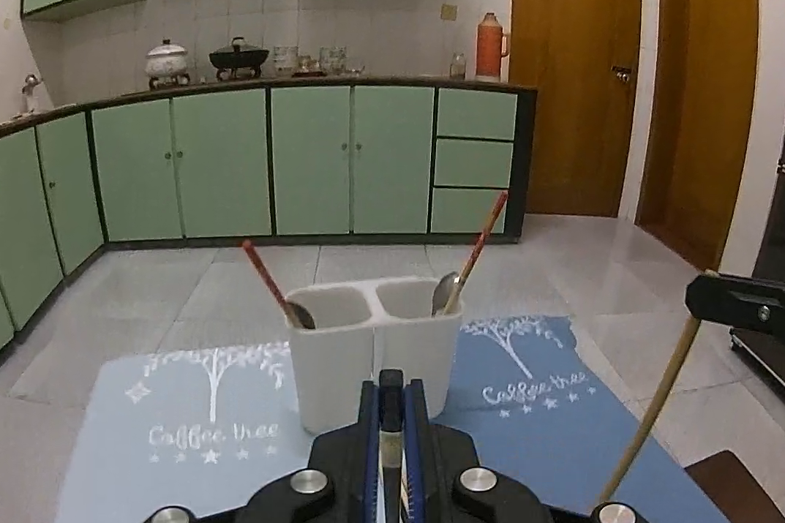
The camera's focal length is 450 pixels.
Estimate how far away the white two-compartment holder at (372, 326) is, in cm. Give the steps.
Physical size ~ 14.0 cm
Edges: (292, 362), (455, 344)
Size in pixels = sqrt((455 - 292)**2 + (362 - 344)**2) = 164 px
Distance = focal length * physical size / size in pixels = 450 * 14.0 / 164 = 38.4 cm
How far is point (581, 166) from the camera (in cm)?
260.5
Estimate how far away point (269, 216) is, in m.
2.06
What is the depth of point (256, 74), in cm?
200.6
